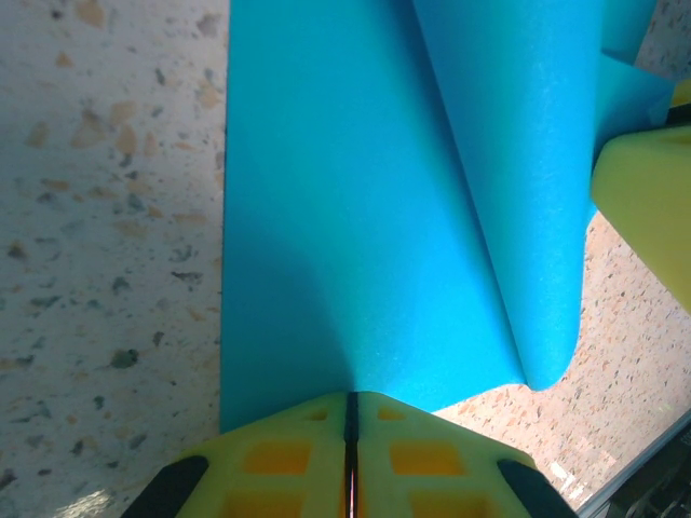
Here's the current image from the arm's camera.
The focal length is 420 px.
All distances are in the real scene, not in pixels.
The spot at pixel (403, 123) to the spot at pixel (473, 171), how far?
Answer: 0.7 inches
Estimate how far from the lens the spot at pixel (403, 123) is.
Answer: 2.9 inches
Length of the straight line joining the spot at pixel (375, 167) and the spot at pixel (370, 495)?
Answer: 2.0 inches
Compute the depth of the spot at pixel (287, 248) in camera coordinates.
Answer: 2.8 inches
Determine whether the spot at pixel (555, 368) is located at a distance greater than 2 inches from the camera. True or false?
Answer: True
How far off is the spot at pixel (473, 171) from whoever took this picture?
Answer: 3.2 inches
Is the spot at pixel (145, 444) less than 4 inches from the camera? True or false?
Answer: True
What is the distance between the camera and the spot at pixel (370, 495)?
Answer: 2.1 inches
